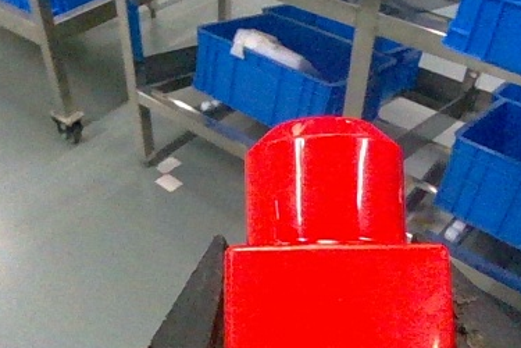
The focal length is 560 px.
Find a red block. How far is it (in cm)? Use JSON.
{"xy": [338, 343], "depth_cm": 7.3}
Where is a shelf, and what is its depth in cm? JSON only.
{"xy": [373, 9], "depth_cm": 89.0}
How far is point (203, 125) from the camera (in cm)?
137.1
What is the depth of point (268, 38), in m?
1.303
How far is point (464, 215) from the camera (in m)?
1.128
